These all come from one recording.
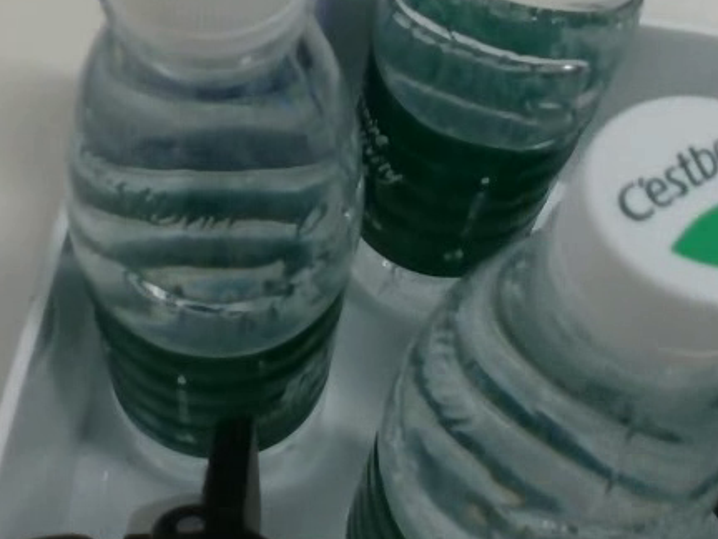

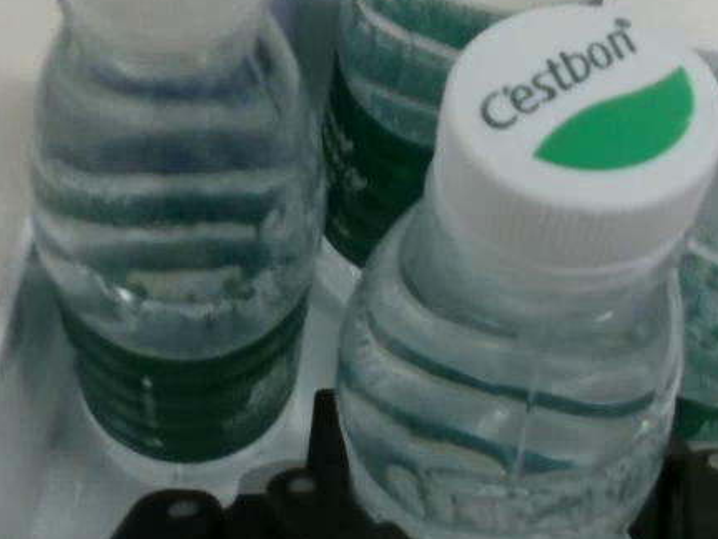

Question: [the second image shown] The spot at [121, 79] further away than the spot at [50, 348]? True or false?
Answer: false

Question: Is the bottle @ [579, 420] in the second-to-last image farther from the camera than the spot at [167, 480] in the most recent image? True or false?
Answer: false

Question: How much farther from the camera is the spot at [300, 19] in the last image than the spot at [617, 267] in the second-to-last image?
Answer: 16.2 centimeters

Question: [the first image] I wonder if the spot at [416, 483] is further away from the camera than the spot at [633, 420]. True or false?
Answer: true

